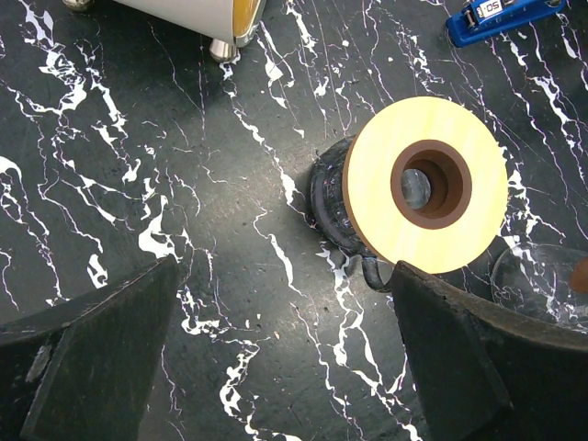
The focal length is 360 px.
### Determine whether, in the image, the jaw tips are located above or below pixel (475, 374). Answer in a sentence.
The jaw tips appear above pixel (475, 374) in the image.

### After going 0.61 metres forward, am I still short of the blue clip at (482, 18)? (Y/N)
N

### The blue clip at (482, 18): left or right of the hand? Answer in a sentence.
The lateral correction needed for the blue clip at (482, 18) is to the right.

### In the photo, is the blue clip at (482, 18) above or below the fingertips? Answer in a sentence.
The blue clip at (482, 18) appears above the fingertips in the photo.

